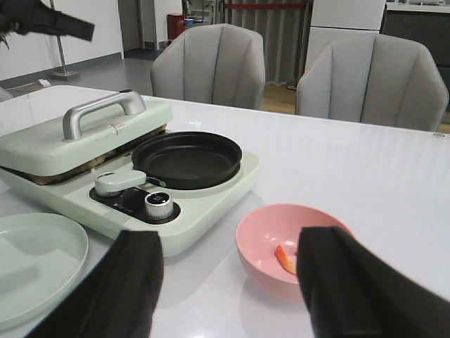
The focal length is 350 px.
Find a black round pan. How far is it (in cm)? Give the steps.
Position in the image: (188, 160)
Opposite edges: (132, 160), (240, 160)
Apparent span = 240 - 132 = 108 px
Physical span ≈ 15.5 cm
Distance = focal length · physical span / apparent span = 350 · 15.5 / 108 = 50.2 cm
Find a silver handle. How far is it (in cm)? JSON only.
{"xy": [130, 100], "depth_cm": 53.9}
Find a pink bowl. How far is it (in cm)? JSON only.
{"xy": [272, 225], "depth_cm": 42.1}
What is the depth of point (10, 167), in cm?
47.8
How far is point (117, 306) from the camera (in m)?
0.07
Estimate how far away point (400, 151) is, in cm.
72.6
